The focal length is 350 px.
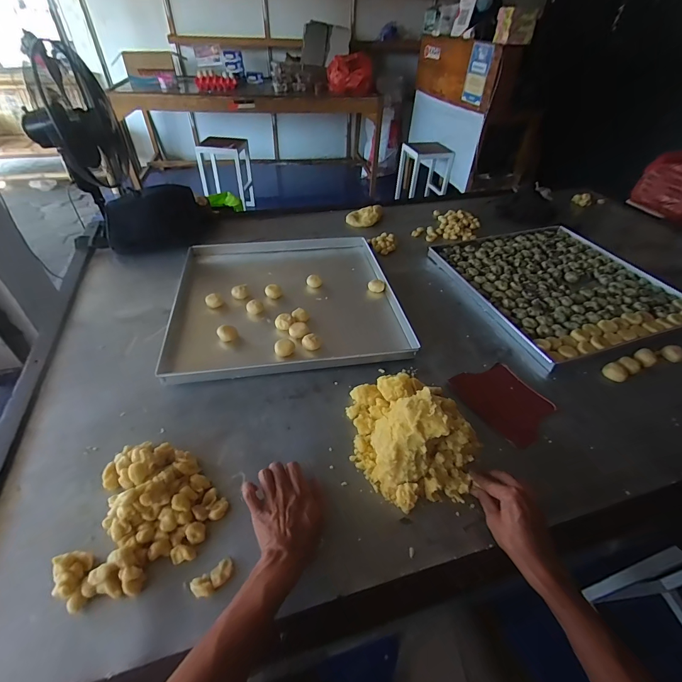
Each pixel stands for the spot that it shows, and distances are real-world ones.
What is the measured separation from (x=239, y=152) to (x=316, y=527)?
256.8cm

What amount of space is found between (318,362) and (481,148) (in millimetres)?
2469

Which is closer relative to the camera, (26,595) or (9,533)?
(26,595)

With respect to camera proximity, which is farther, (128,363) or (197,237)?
(197,237)

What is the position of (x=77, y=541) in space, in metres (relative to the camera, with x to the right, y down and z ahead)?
(-0.349, 0.266, 0.469)

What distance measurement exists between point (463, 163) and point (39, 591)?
2.83 metres

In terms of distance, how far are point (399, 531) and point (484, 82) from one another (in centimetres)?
257.1

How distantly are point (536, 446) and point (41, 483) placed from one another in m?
0.79

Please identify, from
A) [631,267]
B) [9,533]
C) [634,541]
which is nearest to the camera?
[9,533]

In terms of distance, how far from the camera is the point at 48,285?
56.42 inches

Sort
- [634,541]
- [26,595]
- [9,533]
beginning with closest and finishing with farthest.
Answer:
[26,595] → [9,533] → [634,541]

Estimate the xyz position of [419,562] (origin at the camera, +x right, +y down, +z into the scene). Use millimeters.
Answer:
(105, 293, 468)

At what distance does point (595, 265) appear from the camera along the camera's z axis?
103.9cm

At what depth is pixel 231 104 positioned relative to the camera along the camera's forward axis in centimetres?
239.9

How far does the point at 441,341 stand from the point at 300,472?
1.317 feet

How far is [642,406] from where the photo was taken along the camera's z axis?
69.5 cm

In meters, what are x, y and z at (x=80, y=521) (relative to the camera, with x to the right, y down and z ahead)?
(-0.359, 0.249, 0.488)

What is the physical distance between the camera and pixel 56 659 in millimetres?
384

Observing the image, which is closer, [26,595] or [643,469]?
[26,595]

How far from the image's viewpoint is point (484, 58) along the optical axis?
6.843 feet

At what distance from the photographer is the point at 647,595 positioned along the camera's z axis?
1.05 m

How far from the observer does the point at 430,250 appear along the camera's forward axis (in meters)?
1.03

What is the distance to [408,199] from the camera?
2.73 meters
